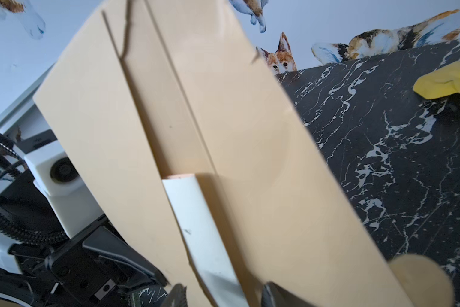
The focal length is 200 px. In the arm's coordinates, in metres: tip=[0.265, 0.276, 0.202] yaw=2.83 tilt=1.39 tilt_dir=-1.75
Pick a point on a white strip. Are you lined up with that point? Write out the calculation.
White strip: at (204, 239)
Where the gripper would land if lowered straight down: (234, 298)
Gap right in the picture ≈ 0.004 m
Gap up in the picture ≈ 0.015 m
Picture right, in the arm's axes = (cos(yaw), sin(yaw)) = (cos(2.83), sin(2.83)) = (-0.952, 0.307)
Picture up, in the arm's axes = (-sin(yaw), cos(yaw)) = (-0.307, -0.952)
Move = gap right × picture right + gap up × picture up = 0.004 × (-0.952, 0.307) + 0.015 × (-0.307, -0.952) = (-0.008, -0.013) m
Goal = tip + move = (0.265, 0.276) + (-0.008, -0.013) = (0.257, 0.263) m
Length of the move = √((-0.008)² + (-0.013)²) = 0.015 m
Lined up (within 0.02 m)? 0.015 < 0.02, so yes
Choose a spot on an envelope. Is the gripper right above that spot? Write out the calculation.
Envelope: at (241, 120)
Where the gripper would land if lowered straight down: (234, 298)
Gap right in the picture ≈ 0.047 m
Gap up in the picture ≈ 0.018 m
Picture right, in the arm's axes = (cos(yaw), sin(yaw)) = (cos(2.83), sin(2.83)) = (-0.952, 0.307)
Picture up, in the arm's axes = (-sin(yaw), cos(yaw)) = (-0.307, -0.952)
Move = gap right × picture right + gap up × picture up = 0.047 × (-0.952, 0.307) + 0.018 × (-0.307, -0.952) = (-0.050, -0.003) m
Goal = tip + move = (0.265, 0.276) + (-0.050, -0.003) = (0.215, 0.273) m
Length of the move = √((-0.050)² + (-0.003)²) = 0.050 m
Lined up (within 0.02 m)? 0.050 ≥ 0.02, so no
